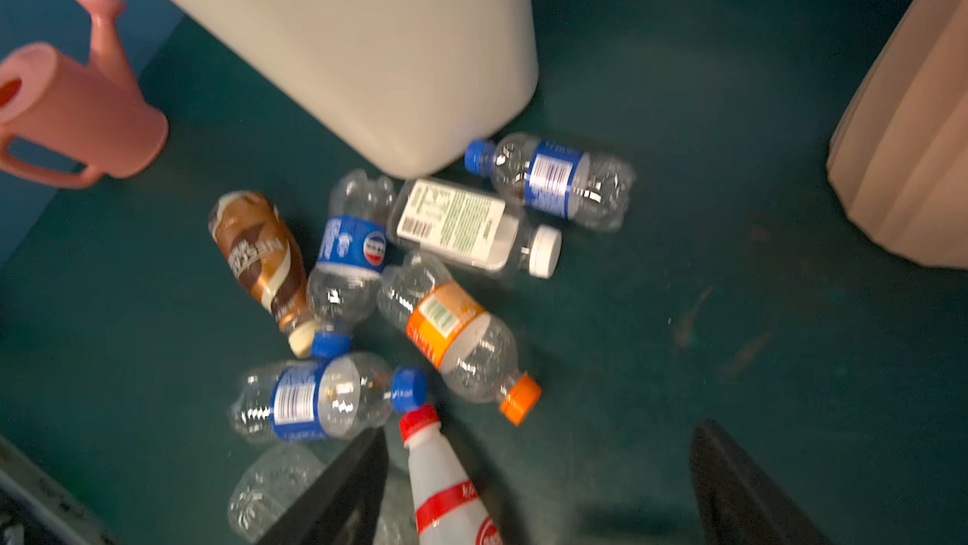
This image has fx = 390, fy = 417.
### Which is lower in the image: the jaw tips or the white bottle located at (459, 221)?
the jaw tips

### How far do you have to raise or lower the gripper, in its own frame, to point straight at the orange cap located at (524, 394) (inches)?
5.8 in down

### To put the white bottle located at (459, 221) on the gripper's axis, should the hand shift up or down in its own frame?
down

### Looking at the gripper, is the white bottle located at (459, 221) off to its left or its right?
left

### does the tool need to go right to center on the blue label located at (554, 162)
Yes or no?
yes

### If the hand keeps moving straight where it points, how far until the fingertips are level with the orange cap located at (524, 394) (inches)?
5.6 in

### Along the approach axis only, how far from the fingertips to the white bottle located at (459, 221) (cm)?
24.9 cm

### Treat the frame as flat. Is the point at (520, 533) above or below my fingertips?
below

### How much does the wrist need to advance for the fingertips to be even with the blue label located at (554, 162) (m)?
0.254 m

